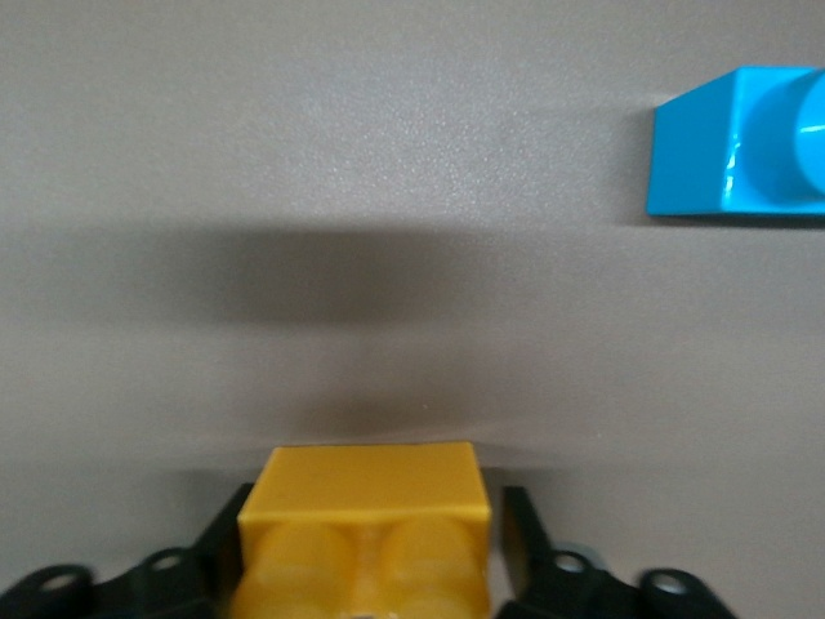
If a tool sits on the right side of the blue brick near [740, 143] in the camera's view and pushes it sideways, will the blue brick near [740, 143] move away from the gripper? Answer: no
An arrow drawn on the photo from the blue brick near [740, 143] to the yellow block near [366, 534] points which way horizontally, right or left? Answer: left
